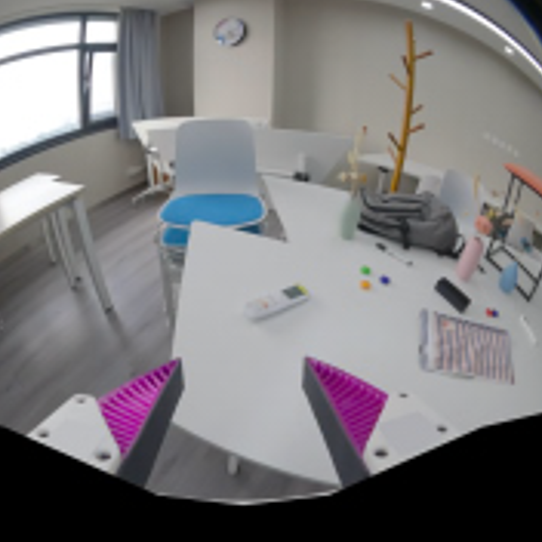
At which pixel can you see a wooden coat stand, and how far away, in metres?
(411,103), 1.062 metres

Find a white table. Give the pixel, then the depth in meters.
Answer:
(269, 364), 0.493 meters

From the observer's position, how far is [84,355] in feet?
4.060

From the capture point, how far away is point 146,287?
5.832 ft

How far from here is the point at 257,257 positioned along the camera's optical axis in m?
0.784

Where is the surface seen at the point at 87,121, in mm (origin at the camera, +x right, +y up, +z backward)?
(-1962, 1636, -2084)

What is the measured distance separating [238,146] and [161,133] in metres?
1.102

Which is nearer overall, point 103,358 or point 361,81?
point 103,358

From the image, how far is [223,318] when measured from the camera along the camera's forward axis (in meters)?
0.577

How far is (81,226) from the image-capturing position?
1139mm

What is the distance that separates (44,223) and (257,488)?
231.0cm

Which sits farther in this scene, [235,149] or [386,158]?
[386,158]

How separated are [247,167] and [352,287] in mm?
864

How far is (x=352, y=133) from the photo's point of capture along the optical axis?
99.18 inches

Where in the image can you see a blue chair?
[210,220]

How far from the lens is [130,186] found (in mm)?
3184

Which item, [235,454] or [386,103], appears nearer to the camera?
[235,454]

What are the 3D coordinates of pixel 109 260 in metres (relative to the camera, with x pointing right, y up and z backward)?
(-1.355, 0.082, -1.983)

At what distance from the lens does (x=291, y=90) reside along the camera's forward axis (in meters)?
2.467

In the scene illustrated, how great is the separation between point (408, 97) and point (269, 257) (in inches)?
45.93
